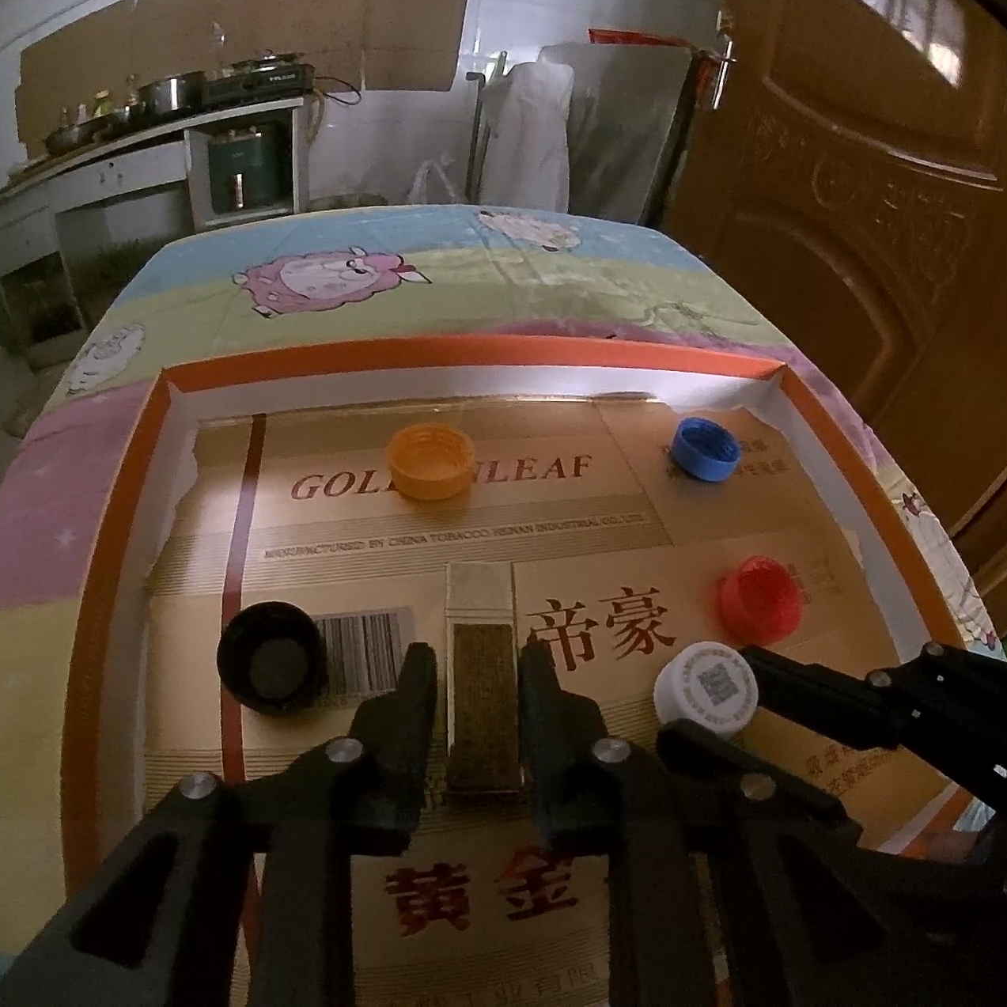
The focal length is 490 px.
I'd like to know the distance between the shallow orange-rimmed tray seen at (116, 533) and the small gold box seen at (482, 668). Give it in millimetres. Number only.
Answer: 117
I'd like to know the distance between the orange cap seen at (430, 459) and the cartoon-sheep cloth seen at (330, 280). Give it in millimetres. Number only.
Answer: 194
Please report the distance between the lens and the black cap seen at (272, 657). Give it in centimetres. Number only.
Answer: 12.2
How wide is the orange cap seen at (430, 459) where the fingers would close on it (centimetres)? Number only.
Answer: 3.0
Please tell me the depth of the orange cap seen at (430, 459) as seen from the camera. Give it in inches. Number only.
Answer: 6.6
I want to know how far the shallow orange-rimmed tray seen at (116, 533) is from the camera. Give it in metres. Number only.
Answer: 0.119
